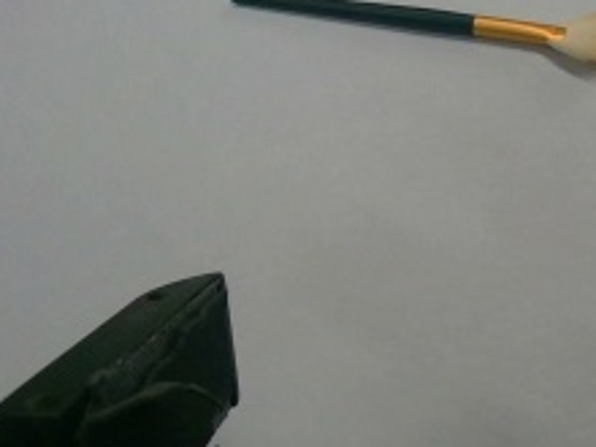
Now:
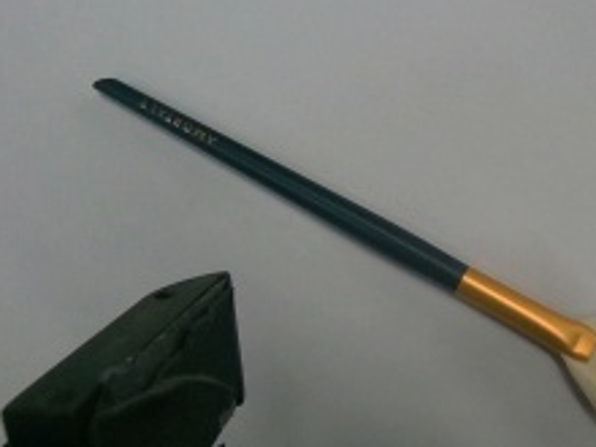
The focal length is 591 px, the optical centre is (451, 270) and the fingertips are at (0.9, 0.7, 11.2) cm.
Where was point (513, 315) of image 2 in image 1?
[511, 31]
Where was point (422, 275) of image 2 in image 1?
[451, 31]
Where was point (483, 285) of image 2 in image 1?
[489, 21]
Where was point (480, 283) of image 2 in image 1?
[487, 20]
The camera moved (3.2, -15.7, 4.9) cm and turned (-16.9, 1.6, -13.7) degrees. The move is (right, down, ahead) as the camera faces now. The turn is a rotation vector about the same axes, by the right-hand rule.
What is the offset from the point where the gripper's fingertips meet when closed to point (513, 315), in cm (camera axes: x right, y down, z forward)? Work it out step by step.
Match in image 1: (511, 31)
Lens distortion: small
Corrected for the turn = (511, 31) rotated by (16.9, -1.6, 13.7) degrees = (592, -179)
Disparity in y = -179 - 315 = -494 px
Pixels from centre = -179 - 270 = -449 px
Depth = (focal length * move down - pixels from centre * move ahead) / disparity = (591 * (-15.7) - (-449) * 4.9) / (-494) = (-9278.7 - (-2200.1)) / (-494) = -7078.6 / (-494) = 14.3 cm
Right of the camera = (x - centre x) * depth / focal length = (513 - 451) * 14.3 / 591 = 1.5 cm
Down from the camera = (y - centre y) * depth / focal length = (315 - 270) * 14.3 / 591 = 1.1 cm
Offset = (right, down, depth) - fingertips = (1.5, 1.1, 14.3) - (0.9, 0.7, 11.2) = (0.6, 0.4, 3.1) cm
Is that point where the fingertips would close? no
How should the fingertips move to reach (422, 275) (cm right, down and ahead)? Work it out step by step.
Match in image 1: (451, 31)
Lens distortion: small
Corrected for the turn = (451, 31) rotated by (16.9, -1.6, 13.7) degrees = (524, -198)
Disparity in y = -198 - 275 = -473 px
Pixels from centre = -198 - 270 = -468 px
Depth = (focal length * move down - pixels from centre * move ahead) / disparity = (591 * (-15.7) - (-468) * 4.9) / (-473) = (-9278.7 - (-2293.2)) / (-473) = -6985.5 / (-473) = 14.8 cm
Right of the camera = (x - centre x) * depth / focal length = (422 - 451) * 14.8 / 591 = -0.7 cm
Down from the camera = (y - centre y) * depth / focal length = (275 - 270) * 14.8 / 591 = 0.1 cm
Offset = (right, down, depth) - fingertips = (-0.7, 0.1, 14.8) - (0.9, 0.7, 11.2) = (-1.6, -0.6, 3.6) cm
Is that point where the fingertips would close? no
